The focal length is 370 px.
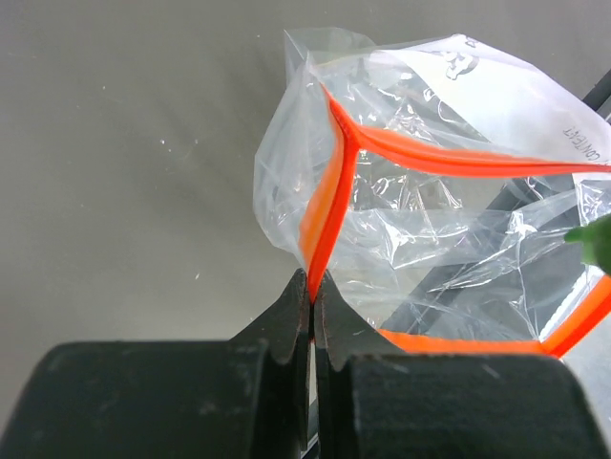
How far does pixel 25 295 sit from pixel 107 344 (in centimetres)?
23.8

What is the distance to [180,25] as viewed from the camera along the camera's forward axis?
0.24 metres

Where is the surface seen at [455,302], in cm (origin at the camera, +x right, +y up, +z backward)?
(13.5, -6.7, -34.5)

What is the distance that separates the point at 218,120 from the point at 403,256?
0.18m

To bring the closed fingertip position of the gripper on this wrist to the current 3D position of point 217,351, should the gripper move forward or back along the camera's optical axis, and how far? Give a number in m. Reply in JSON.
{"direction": "back", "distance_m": 0.115}

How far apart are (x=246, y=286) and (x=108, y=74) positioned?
0.534ft

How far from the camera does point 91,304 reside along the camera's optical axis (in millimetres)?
232

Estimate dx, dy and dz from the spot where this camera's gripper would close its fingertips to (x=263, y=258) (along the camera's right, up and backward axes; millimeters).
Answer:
(-35, -2, -126)

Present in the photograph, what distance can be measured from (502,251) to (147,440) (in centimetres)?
38.8

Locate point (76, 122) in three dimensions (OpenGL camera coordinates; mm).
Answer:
(-140, 64, -221)

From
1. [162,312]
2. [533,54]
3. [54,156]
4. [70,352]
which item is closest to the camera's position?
[70,352]

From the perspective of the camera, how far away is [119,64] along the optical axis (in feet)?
0.74

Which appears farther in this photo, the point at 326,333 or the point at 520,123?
the point at 520,123

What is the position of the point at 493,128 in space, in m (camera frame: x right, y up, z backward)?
(0.163, 0.090, -0.330)

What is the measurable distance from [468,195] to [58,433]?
1.161 ft

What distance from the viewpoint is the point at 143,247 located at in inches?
9.51

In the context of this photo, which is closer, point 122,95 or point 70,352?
point 70,352

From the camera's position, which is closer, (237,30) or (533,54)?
(237,30)

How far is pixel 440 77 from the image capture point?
12.13 inches

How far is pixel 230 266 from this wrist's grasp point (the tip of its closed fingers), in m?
0.13

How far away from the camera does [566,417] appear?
3.1 cm

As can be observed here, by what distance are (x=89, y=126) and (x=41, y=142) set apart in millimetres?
27

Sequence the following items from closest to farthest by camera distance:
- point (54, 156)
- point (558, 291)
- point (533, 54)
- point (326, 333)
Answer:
1. point (326, 333)
2. point (54, 156)
3. point (533, 54)
4. point (558, 291)

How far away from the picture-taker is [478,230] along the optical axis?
0.34 metres

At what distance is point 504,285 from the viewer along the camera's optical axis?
1.211 feet

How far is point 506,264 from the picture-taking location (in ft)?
1.20

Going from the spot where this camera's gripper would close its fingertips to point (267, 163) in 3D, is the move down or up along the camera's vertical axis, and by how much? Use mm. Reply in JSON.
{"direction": "up", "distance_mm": 66}
